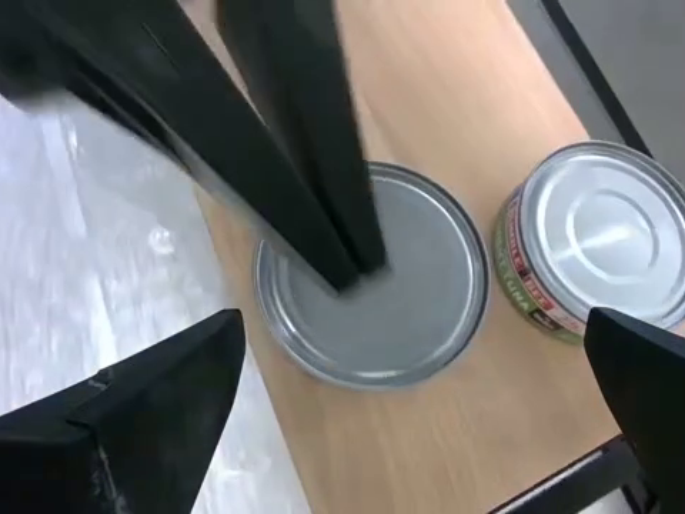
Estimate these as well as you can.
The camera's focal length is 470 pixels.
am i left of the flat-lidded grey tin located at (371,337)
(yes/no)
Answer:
no
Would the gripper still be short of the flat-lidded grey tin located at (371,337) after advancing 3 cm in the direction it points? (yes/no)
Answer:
yes
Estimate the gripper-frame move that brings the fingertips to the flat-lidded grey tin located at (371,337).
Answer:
1.5 cm left; 2.4 cm down; 4.0 cm forward
